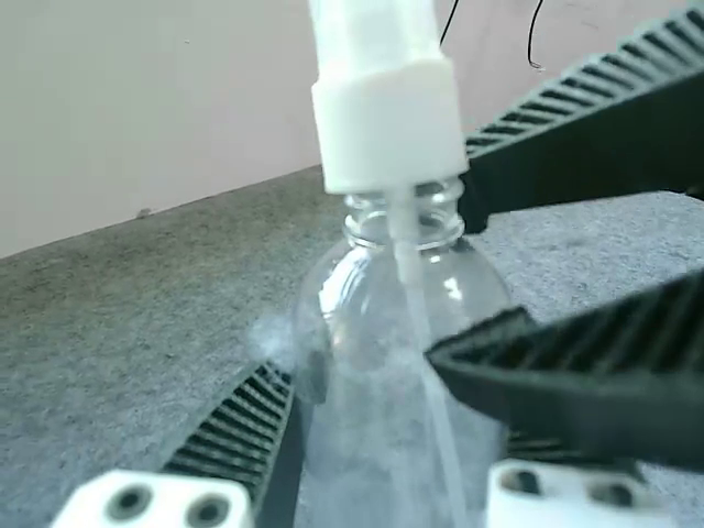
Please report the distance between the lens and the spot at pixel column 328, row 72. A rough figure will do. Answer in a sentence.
The z-distance from the camera to the spot at pixel column 328, row 72 is 69mm.
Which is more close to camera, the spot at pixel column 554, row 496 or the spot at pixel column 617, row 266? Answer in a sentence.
For the spot at pixel column 554, row 496 versus the spot at pixel column 617, row 266, closer to the camera is the spot at pixel column 554, row 496.
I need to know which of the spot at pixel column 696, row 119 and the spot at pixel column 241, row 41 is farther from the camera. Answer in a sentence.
Out of the spot at pixel column 696, row 119 and the spot at pixel column 241, row 41, the one further from the camera is the spot at pixel column 241, row 41.
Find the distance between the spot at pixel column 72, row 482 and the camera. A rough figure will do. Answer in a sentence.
The range from the camera to the spot at pixel column 72, row 482 is 242mm.
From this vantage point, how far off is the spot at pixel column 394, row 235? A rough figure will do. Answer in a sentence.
Seen from the camera, the spot at pixel column 394, row 235 lies at a depth of 79mm.
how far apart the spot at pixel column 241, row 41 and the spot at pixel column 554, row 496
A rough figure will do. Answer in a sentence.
Taking depth into account, the spot at pixel column 241, row 41 and the spot at pixel column 554, row 496 are 507mm apart.
